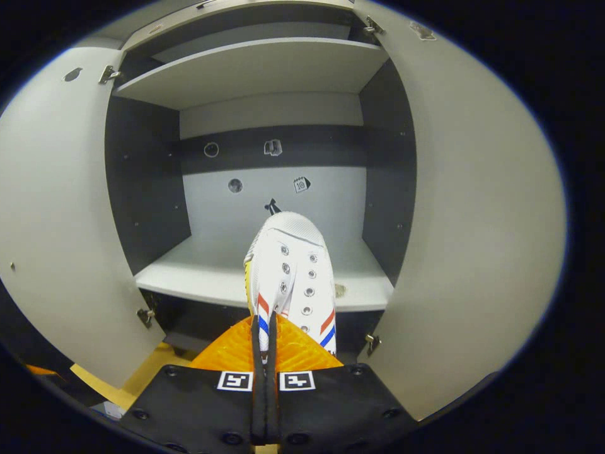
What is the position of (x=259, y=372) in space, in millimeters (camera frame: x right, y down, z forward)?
(-16, 78, 68)

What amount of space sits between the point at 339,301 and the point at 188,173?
0.516 metres

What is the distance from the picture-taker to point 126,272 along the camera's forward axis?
0.833ft

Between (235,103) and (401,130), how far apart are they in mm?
414

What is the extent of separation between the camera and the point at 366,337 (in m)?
0.297

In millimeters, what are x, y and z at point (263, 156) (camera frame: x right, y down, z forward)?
(-93, -203, 466)

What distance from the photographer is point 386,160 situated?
13.29 inches

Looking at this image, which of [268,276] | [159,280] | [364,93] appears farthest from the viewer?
[364,93]

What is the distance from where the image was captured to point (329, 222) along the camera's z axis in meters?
0.531

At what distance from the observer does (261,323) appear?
12.0 cm

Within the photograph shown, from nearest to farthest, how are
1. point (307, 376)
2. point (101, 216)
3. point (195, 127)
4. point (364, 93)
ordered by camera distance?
point (307, 376), point (101, 216), point (364, 93), point (195, 127)

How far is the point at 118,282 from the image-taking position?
0.226m

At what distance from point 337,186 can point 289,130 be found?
0.662 ft

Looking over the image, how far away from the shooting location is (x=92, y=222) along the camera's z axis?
0.593 feet

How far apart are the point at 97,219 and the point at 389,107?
541mm

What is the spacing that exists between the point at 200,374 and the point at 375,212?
435 millimetres

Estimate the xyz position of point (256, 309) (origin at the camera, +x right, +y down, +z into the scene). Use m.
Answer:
(-0.032, 0.069, 0.130)

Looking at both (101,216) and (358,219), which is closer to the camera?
(101,216)

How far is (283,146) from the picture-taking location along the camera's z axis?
0.459 metres

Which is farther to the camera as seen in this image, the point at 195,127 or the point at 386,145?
the point at 195,127

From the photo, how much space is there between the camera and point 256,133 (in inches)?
17.44

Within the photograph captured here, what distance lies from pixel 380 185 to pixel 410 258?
206 millimetres
